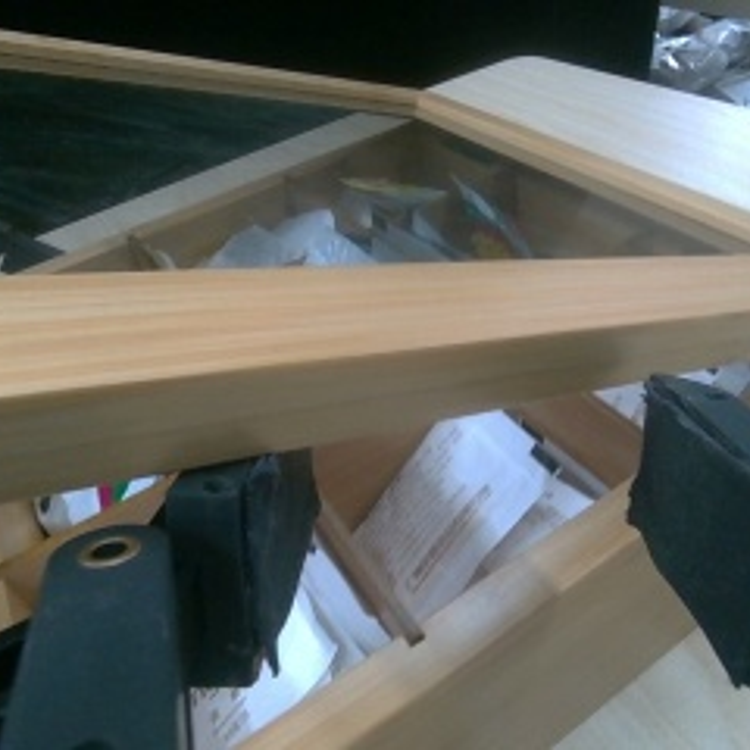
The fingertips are twelve centimetres off the work surface.
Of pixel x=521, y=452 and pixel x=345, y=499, pixel x=345, y=499 is lower.
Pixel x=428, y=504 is four centimetres above the work surface.
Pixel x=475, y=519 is five centimetres above the work surface.
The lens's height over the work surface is twenty centimetres.
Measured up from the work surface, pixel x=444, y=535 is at five centimetres.
